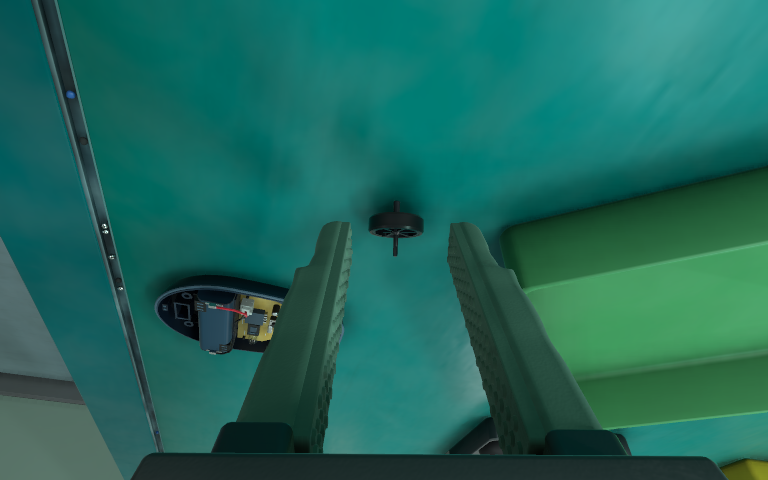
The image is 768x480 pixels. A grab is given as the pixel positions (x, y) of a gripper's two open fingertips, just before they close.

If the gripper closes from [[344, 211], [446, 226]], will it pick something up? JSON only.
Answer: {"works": true}

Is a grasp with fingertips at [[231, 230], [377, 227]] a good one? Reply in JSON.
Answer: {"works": false, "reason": "finger_hits_object"}

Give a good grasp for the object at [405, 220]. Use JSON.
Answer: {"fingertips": [[344, 218], [447, 216]]}

